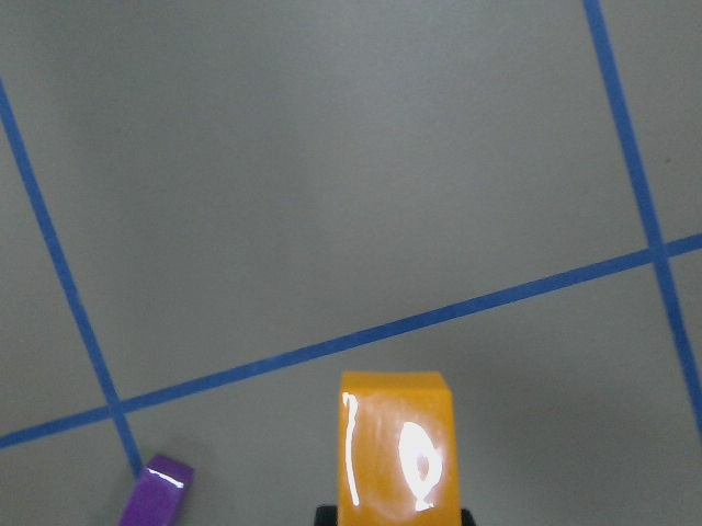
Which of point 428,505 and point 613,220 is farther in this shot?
point 613,220

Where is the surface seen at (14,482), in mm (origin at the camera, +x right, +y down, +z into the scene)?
(-257, 169, 383)

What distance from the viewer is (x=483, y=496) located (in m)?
0.357

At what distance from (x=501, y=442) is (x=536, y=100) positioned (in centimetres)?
23.3

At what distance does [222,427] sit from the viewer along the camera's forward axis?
36.7 centimetres

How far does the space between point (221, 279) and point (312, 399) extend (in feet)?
0.349

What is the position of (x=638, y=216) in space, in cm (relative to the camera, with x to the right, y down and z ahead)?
(18.8, -3.0, 33.2)

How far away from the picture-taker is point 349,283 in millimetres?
351

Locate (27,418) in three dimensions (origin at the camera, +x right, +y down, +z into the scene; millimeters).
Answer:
(-243, 118, 378)

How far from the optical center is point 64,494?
381mm

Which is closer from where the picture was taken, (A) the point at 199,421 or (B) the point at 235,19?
(B) the point at 235,19

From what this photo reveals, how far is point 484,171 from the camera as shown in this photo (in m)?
0.337

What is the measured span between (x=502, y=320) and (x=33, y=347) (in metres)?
0.340

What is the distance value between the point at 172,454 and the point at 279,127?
24.8cm

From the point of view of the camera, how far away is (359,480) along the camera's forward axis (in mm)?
131

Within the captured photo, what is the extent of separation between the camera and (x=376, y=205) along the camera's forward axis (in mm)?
345

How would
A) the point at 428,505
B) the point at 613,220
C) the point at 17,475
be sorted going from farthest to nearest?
1. the point at 17,475
2. the point at 613,220
3. the point at 428,505

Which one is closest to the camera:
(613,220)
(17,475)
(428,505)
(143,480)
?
(428,505)

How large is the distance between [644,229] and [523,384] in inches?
5.11

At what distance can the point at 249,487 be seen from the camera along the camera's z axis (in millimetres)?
369

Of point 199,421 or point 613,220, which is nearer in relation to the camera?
point 613,220

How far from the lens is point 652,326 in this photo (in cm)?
33.8

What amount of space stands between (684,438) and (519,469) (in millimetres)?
113
